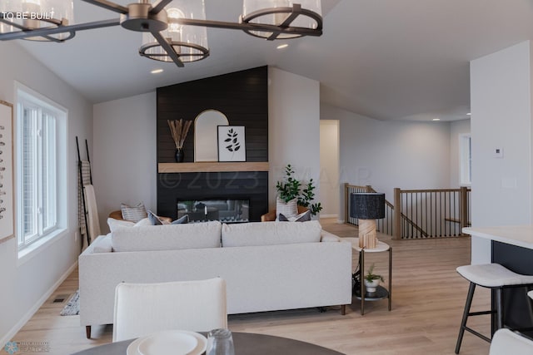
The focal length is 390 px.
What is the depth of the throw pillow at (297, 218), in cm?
423.4
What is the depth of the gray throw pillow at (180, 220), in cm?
399.6
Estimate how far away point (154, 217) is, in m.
4.098
